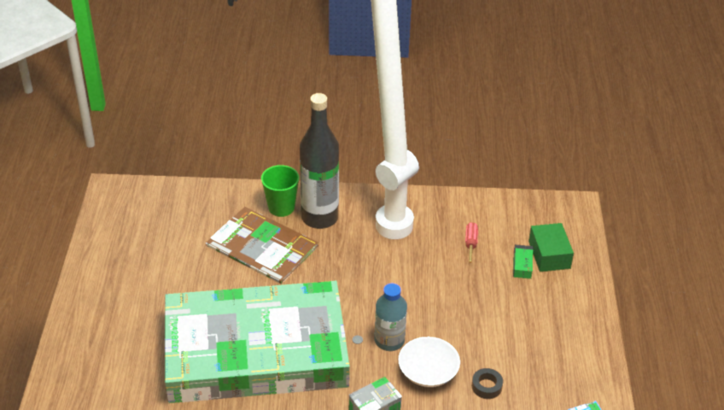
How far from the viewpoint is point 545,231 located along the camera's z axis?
2.282 metres

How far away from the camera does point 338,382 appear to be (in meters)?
2.038

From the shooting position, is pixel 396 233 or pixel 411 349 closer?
pixel 411 349

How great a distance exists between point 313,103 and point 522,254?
1.647 ft

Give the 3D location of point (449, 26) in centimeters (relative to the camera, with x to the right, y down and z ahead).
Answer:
(32.3, -65.8, 431.6)

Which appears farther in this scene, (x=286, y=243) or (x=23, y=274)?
(x=23, y=274)

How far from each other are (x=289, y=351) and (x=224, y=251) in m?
0.327

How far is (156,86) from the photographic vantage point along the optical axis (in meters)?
4.022

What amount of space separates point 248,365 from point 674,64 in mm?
2644

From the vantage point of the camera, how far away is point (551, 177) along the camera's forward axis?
371.6 cm

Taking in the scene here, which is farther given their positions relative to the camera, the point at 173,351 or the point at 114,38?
the point at 114,38

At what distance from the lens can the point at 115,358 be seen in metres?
2.091

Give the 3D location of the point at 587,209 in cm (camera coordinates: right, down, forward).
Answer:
(46.3, 1.0, 239.7)

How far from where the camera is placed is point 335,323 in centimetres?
208.3

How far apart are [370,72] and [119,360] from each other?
2200 millimetres

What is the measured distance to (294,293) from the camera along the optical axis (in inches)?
84.00

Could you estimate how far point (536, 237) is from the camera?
227.1cm
